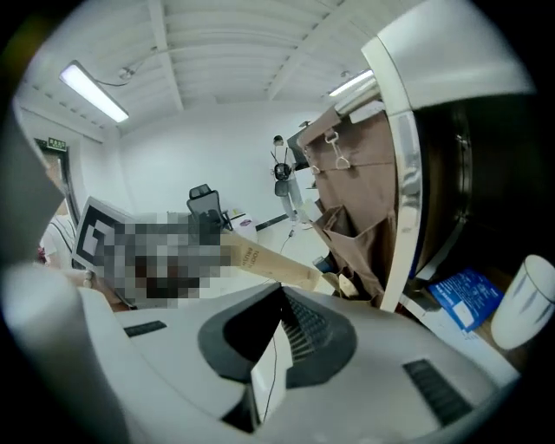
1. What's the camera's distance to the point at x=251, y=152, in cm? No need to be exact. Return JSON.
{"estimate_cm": 224}
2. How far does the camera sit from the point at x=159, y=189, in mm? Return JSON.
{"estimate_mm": 1722}
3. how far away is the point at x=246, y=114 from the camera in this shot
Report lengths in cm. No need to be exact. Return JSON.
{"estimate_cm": 206}
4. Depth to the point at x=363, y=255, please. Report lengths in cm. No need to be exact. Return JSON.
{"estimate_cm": 18}
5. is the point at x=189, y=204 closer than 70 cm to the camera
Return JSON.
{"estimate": false}
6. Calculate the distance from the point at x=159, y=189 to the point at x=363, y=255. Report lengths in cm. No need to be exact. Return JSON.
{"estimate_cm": 271}
